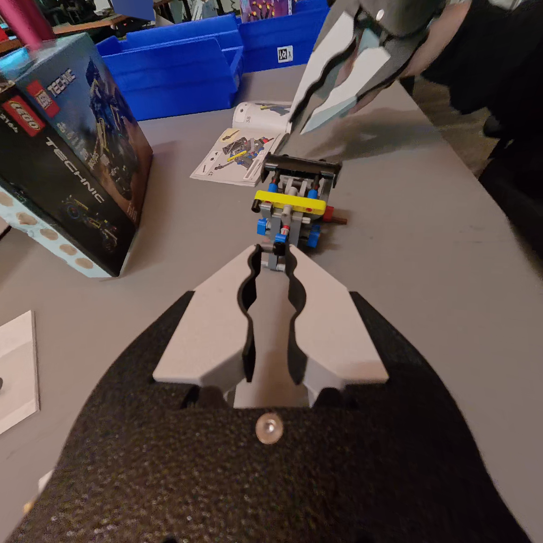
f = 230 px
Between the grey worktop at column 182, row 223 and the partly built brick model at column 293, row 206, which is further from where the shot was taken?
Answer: The grey worktop is more distant.
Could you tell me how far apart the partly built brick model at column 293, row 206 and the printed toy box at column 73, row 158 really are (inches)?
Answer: Somewhere around 7.6 inches.
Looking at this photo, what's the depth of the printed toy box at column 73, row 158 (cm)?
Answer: About 19.4 centimetres.
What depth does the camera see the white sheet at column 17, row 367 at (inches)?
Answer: Looks like 7.4 inches.
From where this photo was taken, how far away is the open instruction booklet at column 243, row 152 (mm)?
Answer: Its depth is about 328 millimetres.
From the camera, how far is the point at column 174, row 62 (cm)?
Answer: Approximately 38.7 centimetres.
